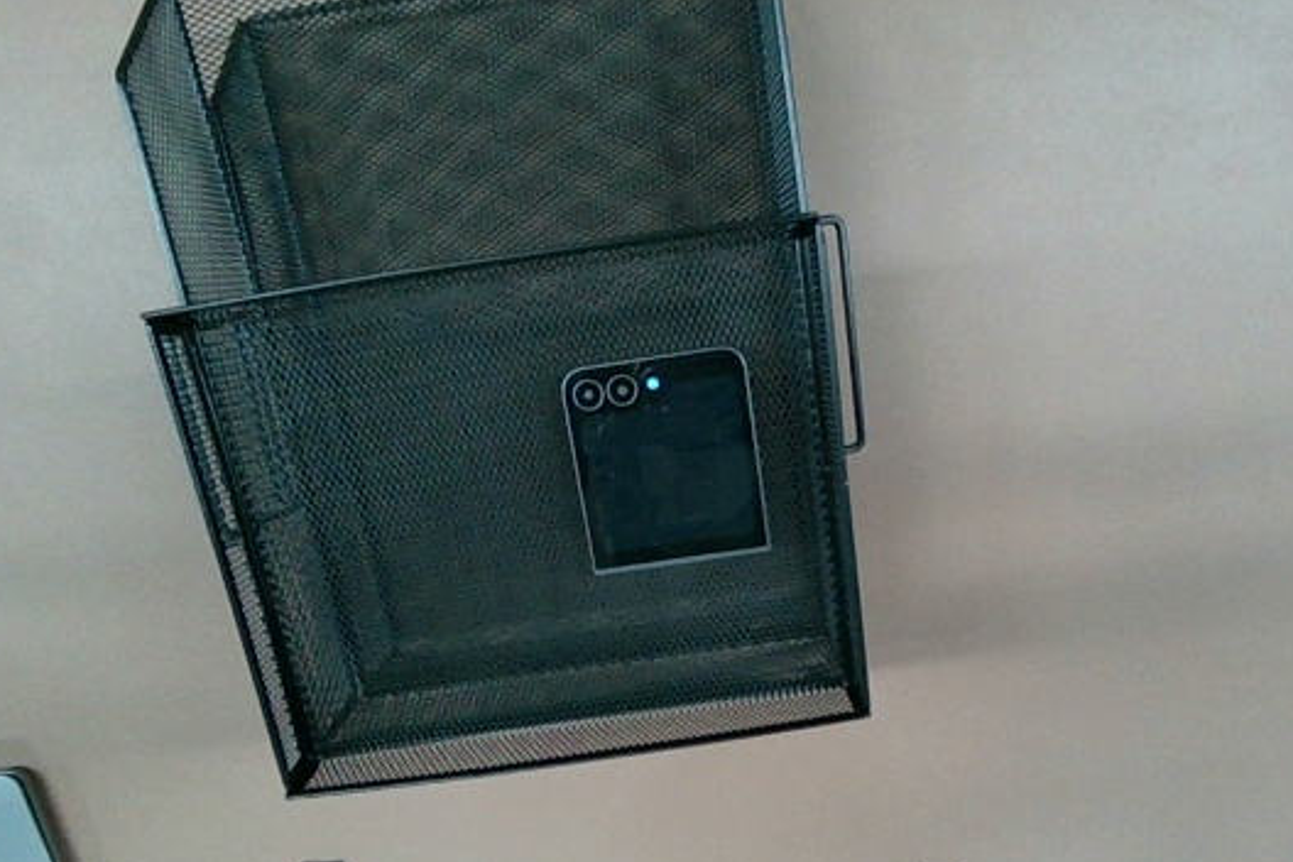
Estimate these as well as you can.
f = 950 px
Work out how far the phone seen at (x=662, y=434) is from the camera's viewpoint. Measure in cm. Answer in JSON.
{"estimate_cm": 36.5}
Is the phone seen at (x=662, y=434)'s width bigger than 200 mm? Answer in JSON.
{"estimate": false}
